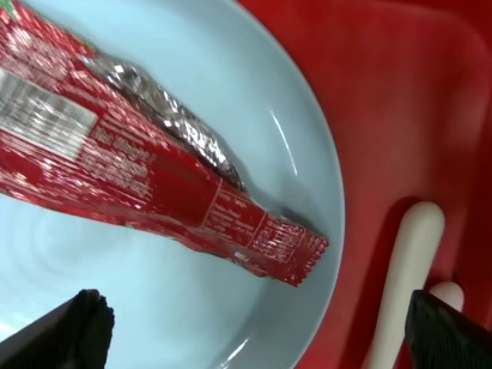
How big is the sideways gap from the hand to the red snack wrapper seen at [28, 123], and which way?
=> About 7.2 cm left.
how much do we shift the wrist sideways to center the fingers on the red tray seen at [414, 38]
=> It's 6.3 cm right.
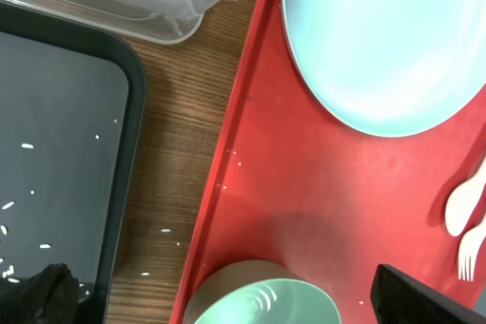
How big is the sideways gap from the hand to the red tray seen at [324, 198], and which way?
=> About 7.9 cm right.
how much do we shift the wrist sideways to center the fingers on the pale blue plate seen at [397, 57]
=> It's 12.7 cm right.
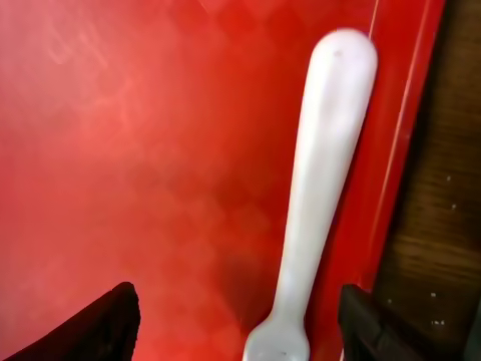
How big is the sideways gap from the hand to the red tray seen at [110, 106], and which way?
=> About 5.0 cm left.
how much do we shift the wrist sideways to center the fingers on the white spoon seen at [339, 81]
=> It's 3.4 cm right.
